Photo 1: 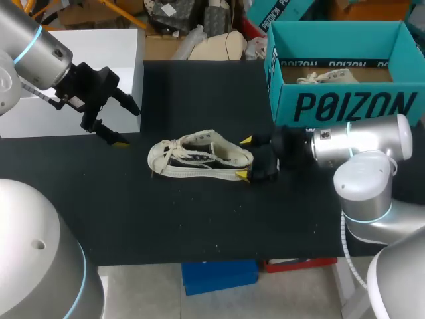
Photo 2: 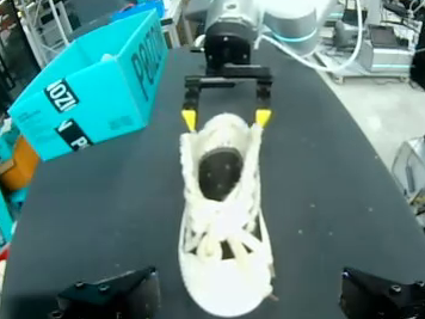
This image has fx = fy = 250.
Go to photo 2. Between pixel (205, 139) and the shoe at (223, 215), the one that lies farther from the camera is pixel (205, 139).
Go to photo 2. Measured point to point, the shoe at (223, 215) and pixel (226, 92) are 0.349 m apart.
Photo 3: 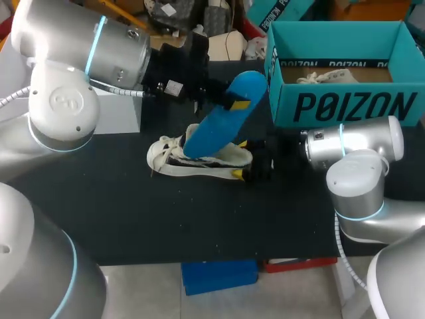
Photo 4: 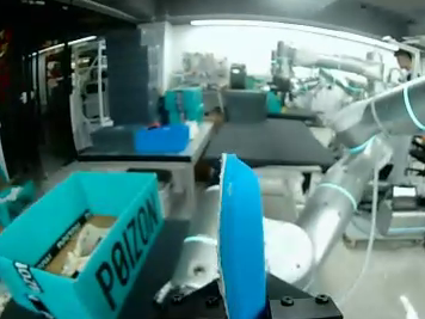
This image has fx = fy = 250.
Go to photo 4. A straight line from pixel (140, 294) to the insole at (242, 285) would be 0.486 m long.
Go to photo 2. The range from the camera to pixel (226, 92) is 0.510 m.
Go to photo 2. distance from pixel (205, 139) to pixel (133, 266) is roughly 0.182 m
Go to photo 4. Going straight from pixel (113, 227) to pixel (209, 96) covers 4.173 m.
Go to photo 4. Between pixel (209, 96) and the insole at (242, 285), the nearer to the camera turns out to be the insole at (242, 285).
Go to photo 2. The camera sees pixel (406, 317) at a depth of 0.045 m.
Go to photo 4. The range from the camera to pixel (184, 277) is 0.333 m.
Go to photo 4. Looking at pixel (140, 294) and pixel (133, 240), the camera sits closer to pixel (140, 294).
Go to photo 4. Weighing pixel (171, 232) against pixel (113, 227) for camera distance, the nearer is pixel (113, 227).
